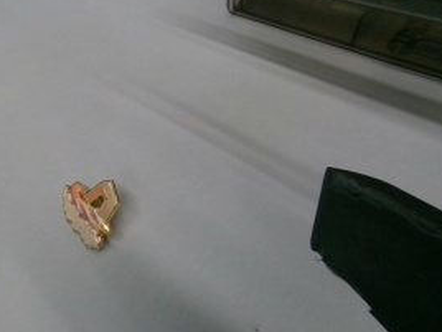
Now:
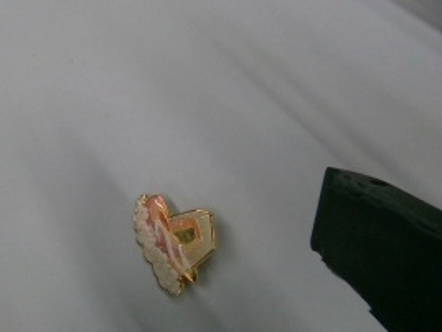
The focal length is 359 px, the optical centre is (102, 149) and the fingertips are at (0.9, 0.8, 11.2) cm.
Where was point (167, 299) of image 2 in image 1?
[92, 255]
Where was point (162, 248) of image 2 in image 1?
[84, 217]
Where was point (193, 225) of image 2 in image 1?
[102, 192]
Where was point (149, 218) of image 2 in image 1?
[72, 200]
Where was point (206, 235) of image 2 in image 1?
[111, 195]
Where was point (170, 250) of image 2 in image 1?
[89, 216]
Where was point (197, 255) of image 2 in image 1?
[106, 211]
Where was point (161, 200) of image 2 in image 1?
[79, 184]
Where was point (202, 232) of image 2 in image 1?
[108, 194]
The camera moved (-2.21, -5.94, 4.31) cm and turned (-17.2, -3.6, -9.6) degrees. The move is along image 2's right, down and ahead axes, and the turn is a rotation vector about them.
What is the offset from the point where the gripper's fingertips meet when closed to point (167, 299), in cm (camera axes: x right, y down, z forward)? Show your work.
Match in image 1: (92, 255)
Lens distortion: small
Corrected for the turn = (92, 255) rotated by (17.2, 3.6, 9.6) degrees = (107, 144)
Shift in y = 144 - 299 = -155 px
Pixels from centre = 144 - 149 = -5 px
Depth = (focal length · move down - pixels from centre · move ahead) / shift = (359 · (-5.94) - (-5) · 4.31) / (-155) = (-2132.46 - (-21.55)) / (-155) = -2110.91 / (-155) = 13.6 cm
Right of the camera = (x - centre x) · depth / focal length = (167 - 102) · 13.6 / 359 = 2.5 cm
Down from the camera = (y - centre y) · depth / focal length = (299 - 149) · 13.6 / 359 = 5.7 cm
Offset = (right, down, depth) - fingertips = (2.5, 5.7, 13.6) - (0.9, 0.8, 11.2) = (1.6, 4.9, 2.4) cm
Between the fingers? no
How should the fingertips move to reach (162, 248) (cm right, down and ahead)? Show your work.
Match in image 1: (84, 217)
Lens distortion: small
Corrected for the turn = (84, 217) rotated by (17.2, 3.6, 9.6) degrees = (105, 107)
Shift in y = 107 - 248 = -141 px
Pixels from centre = 107 - 149 = -42 px
Depth = (focal length · move down - pixels from centre · move ahead) / shift = (359 · (-5.94) - (-42) · 4.31) / (-141) = (-2132.46 - (-181.02)) / (-141) = -1951.44 / (-141) = 13.8 cm
Right of the camera = (x - centre x) · depth / focal length = (162 - 102) · 13.8 / 359 = 2.3 cm
Down from the camera = (y - centre y) · depth / focal length = (248 - 149) · 13.8 / 359 = 3.8 cm
Offset = (right, down, depth) - fingertips = (2.3, 3.8, 13.8) - (0.9, 0.8, 11.2) = (1.4, 3.0, 2.6) cm
Between the fingers? no
